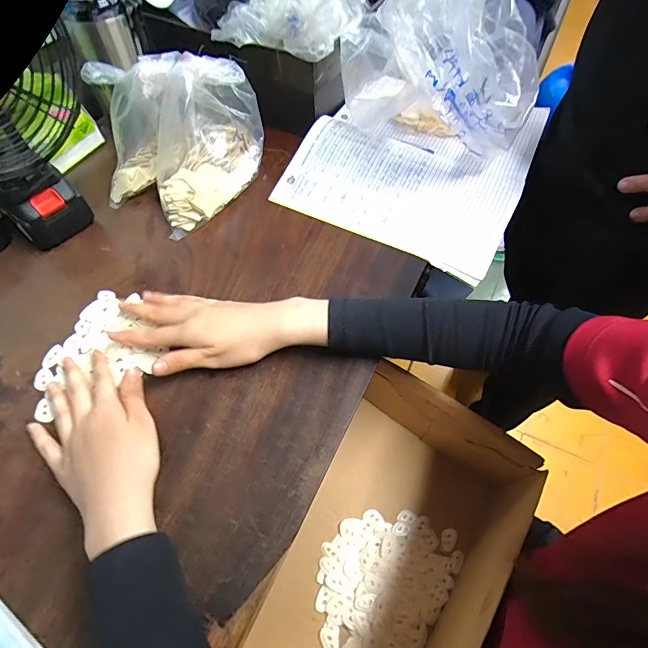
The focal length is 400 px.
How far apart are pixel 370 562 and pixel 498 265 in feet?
3.96

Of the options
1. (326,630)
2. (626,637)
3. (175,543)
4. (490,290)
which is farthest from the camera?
(490,290)

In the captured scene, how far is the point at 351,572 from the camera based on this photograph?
0.45 metres

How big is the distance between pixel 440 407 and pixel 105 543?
13.46 inches

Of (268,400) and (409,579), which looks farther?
(409,579)

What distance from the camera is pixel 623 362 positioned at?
0.27 m

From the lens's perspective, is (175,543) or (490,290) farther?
(490,290)

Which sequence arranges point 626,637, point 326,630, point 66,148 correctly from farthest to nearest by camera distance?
point 66,148 > point 326,630 > point 626,637

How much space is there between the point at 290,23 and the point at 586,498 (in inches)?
48.06

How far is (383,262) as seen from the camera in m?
0.48

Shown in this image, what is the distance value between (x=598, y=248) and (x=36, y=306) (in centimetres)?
68.4

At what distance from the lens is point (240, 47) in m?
0.54

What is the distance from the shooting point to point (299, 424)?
370 millimetres

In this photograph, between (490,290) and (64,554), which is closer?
(64,554)

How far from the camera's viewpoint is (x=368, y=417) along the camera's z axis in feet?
1.84

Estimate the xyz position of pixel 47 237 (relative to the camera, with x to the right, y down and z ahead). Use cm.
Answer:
(-32.9, -10.4, 47.6)

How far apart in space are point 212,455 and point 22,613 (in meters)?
0.17

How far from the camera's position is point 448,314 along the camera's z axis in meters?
0.36

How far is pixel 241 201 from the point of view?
0.55m

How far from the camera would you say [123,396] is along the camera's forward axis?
1.177 ft

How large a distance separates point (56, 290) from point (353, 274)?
1.125 feet

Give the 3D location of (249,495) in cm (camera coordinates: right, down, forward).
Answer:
(-6.3, 14.5, 33.6)

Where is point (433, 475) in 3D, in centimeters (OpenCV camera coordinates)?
(14.6, 20.2, 53.4)
